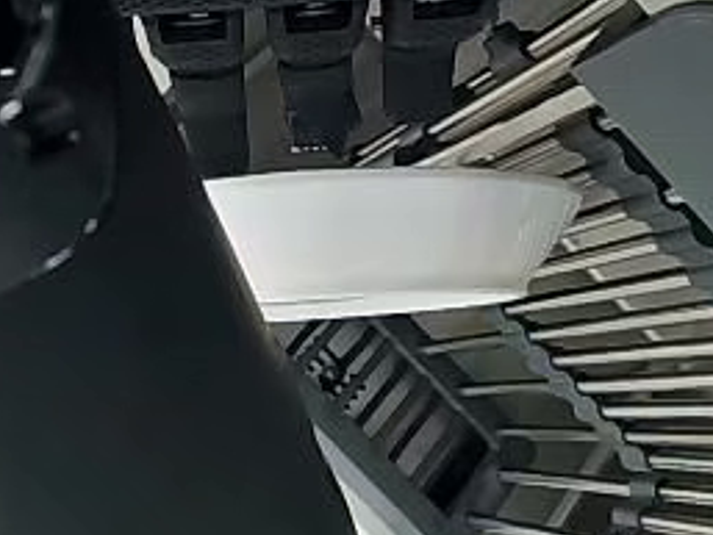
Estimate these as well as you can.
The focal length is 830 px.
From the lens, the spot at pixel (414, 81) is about 5.6 inches away.
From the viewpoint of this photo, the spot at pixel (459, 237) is 7.7 inches away.
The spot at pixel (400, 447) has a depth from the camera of 16.7 inches.
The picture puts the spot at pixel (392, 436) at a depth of 16.7 inches.
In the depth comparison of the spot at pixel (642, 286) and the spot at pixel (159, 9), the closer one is the spot at pixel (159, 9).
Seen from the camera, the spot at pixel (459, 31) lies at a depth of 5.0 inches.
